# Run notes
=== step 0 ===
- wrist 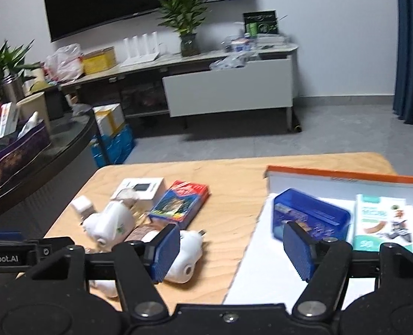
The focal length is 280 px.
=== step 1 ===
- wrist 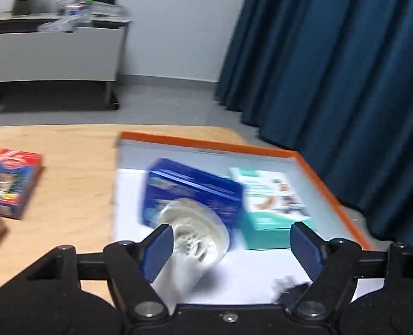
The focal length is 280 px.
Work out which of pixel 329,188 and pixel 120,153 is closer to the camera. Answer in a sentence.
Of pixel 329,188 and pixel 120,153, the camera is closer to pixel 120,153.
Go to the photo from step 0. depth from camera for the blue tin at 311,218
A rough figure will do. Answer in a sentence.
The depth of the blue tin at 311,218 is 26 centimeters.
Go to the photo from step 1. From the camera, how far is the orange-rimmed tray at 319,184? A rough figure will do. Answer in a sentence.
The distance between the lens and the orange-rimmed tray at 319,184 is 30 centimeters.
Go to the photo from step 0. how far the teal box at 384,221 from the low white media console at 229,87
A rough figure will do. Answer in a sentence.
The teal box at 384,221 and the low white media console at 229,87 sit about 105 centimeters from each other.
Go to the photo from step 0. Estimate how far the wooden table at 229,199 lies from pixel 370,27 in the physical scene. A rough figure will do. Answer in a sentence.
distance from pixel 370,27 to the wooden table at 229,199 is roughly 151 centimeters
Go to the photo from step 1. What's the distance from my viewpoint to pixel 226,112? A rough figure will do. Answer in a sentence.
From the lens, pixel 226,112 is about 157 centimeters away.
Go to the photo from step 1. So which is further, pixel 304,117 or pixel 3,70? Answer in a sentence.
Between pixel 3,70 and pixel 304,117, the one that lies farther from the camera is pixel 304,117.
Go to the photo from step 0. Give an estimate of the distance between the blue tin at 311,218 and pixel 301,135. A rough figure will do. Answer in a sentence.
The estimated distance from pixel 301,135 to the blue tin at 311,218 is 114 centimeters.
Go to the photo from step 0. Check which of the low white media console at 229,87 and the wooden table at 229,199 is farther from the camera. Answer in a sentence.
Of the low white media console at 229,87 and the wooden table at 229,199, the one farther from the camera is the low white media console.
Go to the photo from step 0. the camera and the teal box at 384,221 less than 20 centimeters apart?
no
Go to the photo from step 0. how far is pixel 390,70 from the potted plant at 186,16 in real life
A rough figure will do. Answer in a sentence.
distance from the potted plant at 186,16 to pixel 390,70 is roughly 125 centimeters
